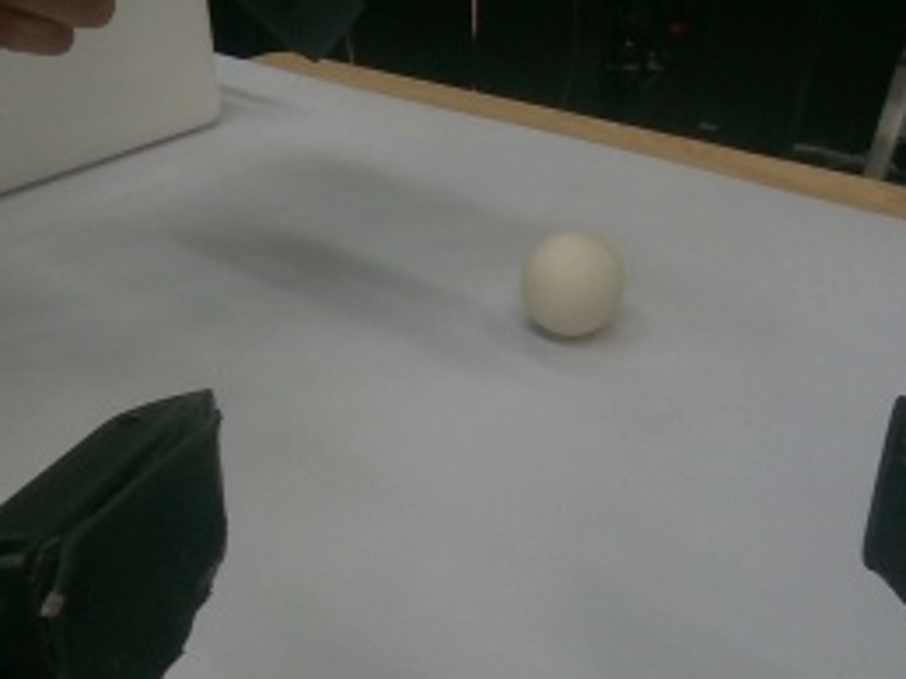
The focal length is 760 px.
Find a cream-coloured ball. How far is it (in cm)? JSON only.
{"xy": [575, 267], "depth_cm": 27.8}
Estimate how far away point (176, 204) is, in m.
0.406
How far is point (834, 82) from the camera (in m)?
1.648
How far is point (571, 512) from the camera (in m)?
0.228
